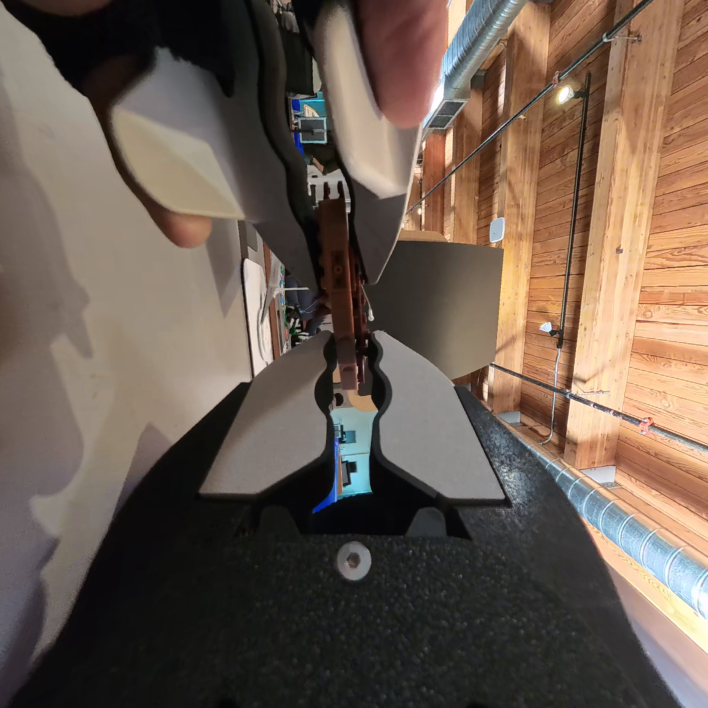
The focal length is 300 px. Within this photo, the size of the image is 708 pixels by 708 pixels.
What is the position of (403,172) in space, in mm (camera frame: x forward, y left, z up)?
(85, -14, 52)

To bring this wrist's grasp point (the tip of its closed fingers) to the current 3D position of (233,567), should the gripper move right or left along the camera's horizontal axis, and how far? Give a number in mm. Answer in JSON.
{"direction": "left", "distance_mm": 19}

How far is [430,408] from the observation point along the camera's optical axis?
8.7 centimetres

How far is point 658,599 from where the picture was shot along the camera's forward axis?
71.17 inches

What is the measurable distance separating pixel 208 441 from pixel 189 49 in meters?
0.095

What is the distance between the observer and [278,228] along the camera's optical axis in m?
0.104

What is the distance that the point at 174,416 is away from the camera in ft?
0.619

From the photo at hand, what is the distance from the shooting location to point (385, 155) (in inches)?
2.94

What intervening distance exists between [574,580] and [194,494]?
74 millimetres

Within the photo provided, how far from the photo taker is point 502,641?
0.042 metres

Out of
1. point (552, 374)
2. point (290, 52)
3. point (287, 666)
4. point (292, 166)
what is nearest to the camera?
point (287, 666)

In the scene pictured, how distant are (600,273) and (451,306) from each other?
2.372 metres

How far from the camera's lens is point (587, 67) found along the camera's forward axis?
2.644m

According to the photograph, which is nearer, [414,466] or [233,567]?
[233,567]

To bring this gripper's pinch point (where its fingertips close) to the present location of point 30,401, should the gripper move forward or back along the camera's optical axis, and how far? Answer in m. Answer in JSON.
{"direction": "back", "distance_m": 0.048}

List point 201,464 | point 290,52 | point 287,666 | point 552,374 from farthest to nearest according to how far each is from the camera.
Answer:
point 552,374, point 290,52, point 201,464, point 287,666

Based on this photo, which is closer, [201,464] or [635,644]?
[635,644]

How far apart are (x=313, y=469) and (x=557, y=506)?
53 mm

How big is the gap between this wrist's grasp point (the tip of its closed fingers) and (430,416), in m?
0.069

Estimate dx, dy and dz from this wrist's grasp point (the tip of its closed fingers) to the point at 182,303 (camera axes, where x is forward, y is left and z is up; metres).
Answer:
(0.067, 0.121, 0.027)

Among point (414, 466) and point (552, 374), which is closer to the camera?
point (414, 466)

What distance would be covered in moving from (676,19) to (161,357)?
11.942 ft

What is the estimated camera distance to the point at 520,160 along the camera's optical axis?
323.6 centimetres

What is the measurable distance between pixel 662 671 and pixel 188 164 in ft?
9.234

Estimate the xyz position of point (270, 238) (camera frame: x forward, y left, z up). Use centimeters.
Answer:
(10.8, 3.0, 4.2)

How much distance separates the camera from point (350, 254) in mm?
106

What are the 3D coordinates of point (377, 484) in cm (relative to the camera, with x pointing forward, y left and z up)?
(7.6, -0.6, -3.3)
